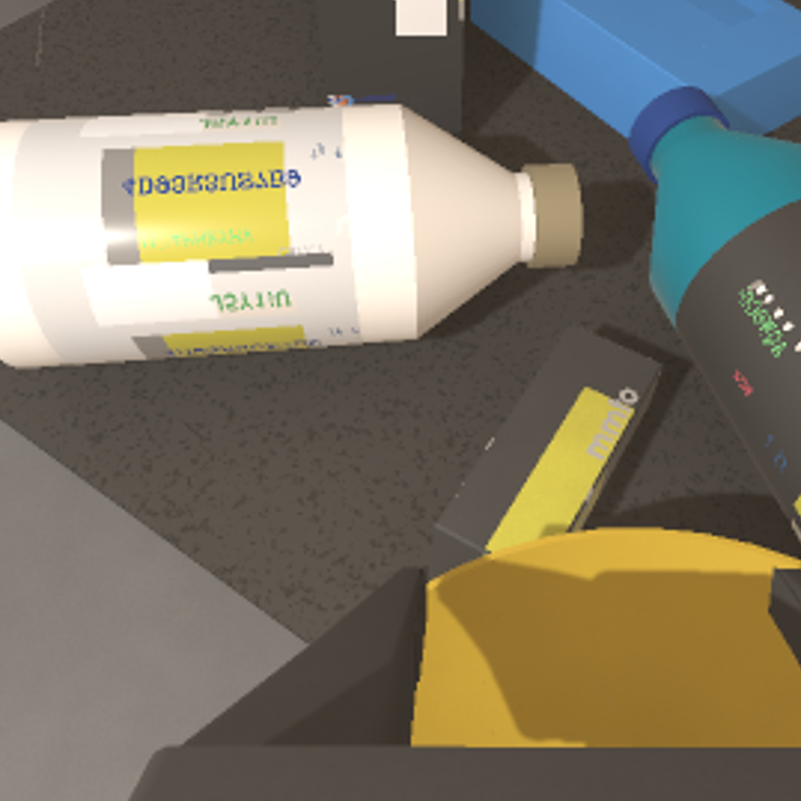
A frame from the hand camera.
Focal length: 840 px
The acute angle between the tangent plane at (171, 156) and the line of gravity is 81°.
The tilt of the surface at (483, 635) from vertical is 34°.
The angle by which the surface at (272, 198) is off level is 32°.
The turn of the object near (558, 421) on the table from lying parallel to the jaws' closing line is 60°.
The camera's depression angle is 55°.
